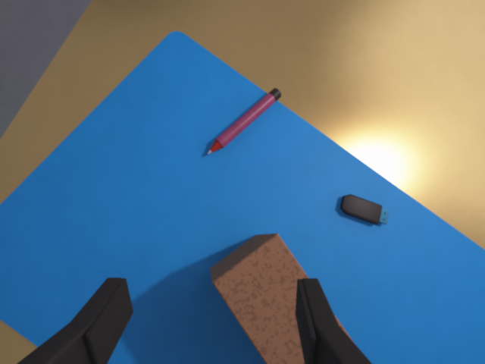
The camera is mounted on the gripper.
Input: Lateral shift needed to align the end effector with the plug?
Output: 0.130 metres to the right
Input: Measured only along the gripper's pointing direction, how far away from the fingertips is the marker?
Output: 0.169 metres
Input: How much farther forward along the gripper's axis is the plug than the fingertips?
Output: 0.143 metres
